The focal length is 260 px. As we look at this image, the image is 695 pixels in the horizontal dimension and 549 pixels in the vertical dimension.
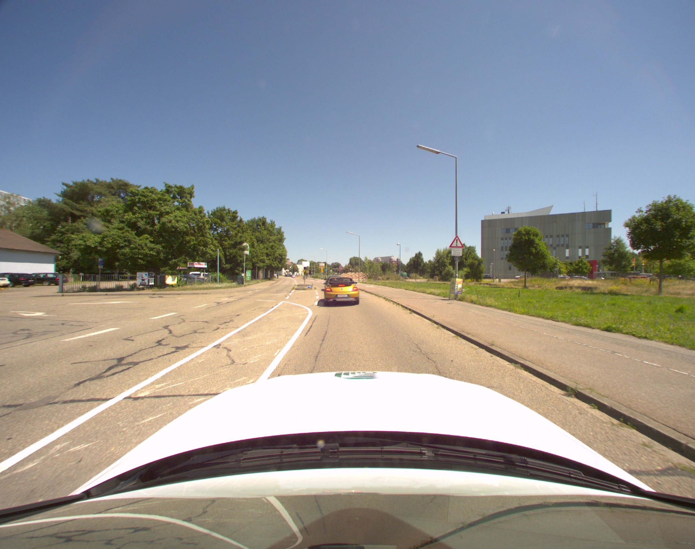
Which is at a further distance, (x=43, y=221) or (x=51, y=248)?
(x=43, y=221)

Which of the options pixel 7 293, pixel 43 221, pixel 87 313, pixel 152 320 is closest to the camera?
pixel 152 320

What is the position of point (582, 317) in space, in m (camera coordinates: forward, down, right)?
(7.50, 1.26, 6.64)

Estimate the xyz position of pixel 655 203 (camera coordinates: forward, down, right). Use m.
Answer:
(17.60, -4.66, 20.52)

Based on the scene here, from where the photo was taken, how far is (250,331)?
7320 millimetres

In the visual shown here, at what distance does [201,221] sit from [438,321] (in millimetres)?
24282

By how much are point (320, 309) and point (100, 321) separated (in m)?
7.97

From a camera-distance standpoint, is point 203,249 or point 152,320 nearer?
point 152,320

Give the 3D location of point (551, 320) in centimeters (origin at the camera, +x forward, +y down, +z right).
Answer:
(835, 150, 639)

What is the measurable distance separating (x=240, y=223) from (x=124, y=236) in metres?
14.1

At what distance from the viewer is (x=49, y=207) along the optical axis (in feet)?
145

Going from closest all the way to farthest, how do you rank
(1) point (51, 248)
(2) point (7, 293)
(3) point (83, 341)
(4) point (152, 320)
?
(3) point (83, 341) → (4) point (152, 320) → (2) point (7, 293) → (1) point (51, 248)

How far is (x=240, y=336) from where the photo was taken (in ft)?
21.9

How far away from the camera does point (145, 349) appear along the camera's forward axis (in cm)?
560

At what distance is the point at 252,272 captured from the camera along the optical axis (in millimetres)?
40670

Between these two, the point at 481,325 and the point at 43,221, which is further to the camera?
the point at 43,221

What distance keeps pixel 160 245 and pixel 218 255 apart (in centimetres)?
674

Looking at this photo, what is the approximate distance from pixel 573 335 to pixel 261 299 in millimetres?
14929

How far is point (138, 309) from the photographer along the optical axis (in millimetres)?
12298

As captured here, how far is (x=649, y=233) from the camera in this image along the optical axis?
17208 mm

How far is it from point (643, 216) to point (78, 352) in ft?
98.6

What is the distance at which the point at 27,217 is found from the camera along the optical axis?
5130 centimetres

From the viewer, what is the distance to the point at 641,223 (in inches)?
695
